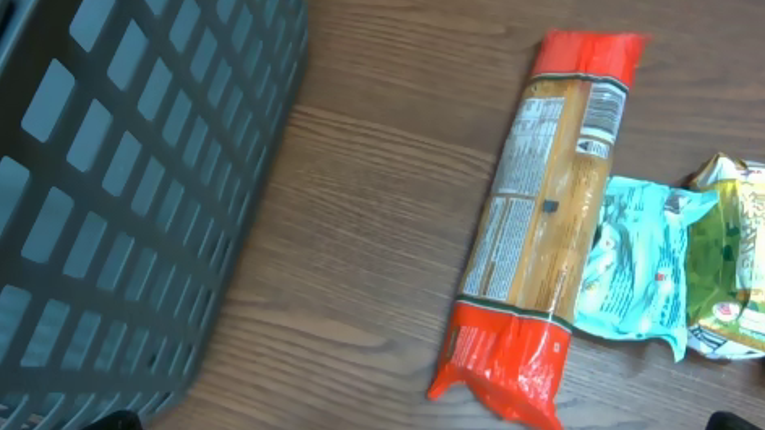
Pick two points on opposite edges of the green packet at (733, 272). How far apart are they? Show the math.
True span ≈ 13.1 cm
Edge pixels: (727, 357), (741, 161)
Apparent span = √((741 - 727)² + (357 - 161)²) = 196 px
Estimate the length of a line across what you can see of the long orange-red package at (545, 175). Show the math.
True span ≈ 28.0 cm
Edge pixels: (496, 411), (575, 33)
Apparent span = √((575 - 496)² + (411 - 33)²) = 386 px
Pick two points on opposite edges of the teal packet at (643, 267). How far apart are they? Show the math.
True span ≈ 11.0 cm
Edge pixels: (628, 340), (661, 185)
Apparent span = √((661 - 628)² + (340 - 185)²) = 158 px
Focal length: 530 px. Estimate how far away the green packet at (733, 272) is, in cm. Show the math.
Depth = focal length × true span / apparent span = 530 × 13.1 / 196 = 35.4 cm
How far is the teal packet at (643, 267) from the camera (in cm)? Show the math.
Depth = focal length × true span / apparent span = 530 × 11.0 / 158 = 36.9 cm
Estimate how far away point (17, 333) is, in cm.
18.1
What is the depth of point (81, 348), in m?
0.22
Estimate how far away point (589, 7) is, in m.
0.45
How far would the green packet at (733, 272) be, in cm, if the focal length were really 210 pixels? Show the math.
Depth = focal length × true span / apparent span = 210 × 13.1 / 196 = 14.0 cm
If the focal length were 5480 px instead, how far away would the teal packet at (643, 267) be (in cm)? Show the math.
Depth = focal length × true span / apparent span = 5480 × 11.0 / 158 = 381.5 cm
